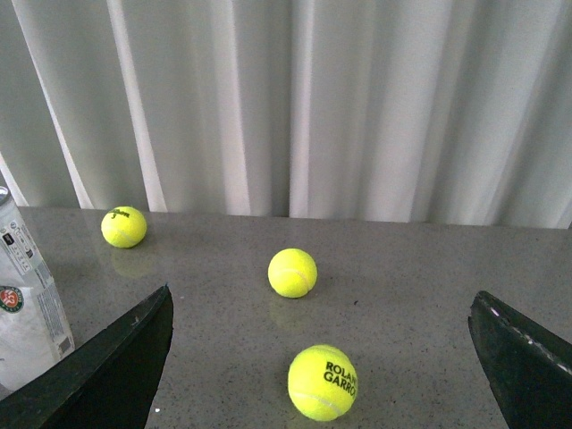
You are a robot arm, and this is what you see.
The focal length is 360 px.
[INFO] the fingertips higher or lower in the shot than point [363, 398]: higher
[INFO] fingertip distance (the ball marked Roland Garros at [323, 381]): 25.2 centimetres
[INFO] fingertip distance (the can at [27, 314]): 33.4 centimetres
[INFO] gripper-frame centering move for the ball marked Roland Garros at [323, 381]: 2.5 centimetres to the right, 21.6 centimetres down
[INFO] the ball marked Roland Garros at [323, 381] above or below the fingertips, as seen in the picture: below
